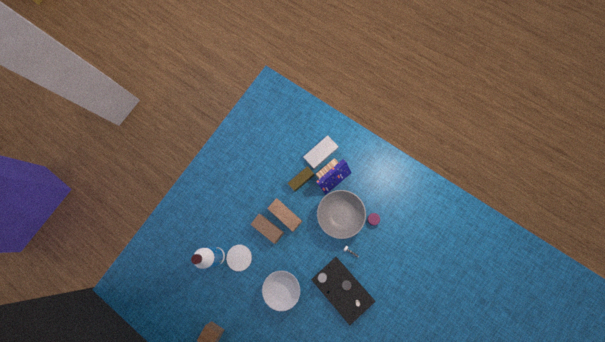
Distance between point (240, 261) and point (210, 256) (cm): 13.8
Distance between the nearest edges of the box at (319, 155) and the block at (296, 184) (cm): 1.1
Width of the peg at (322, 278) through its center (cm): 2.8
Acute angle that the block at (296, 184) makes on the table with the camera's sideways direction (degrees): 40
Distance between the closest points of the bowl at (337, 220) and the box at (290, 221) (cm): 6.0
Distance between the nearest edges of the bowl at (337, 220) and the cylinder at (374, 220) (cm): 2.1
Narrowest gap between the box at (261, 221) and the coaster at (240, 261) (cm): 7.4
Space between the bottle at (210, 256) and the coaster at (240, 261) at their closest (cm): 0.8
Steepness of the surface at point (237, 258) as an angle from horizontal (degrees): 0
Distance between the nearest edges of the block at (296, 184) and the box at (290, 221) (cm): 5.9
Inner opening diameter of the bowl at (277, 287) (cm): 12.2
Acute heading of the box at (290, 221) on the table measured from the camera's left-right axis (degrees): 42
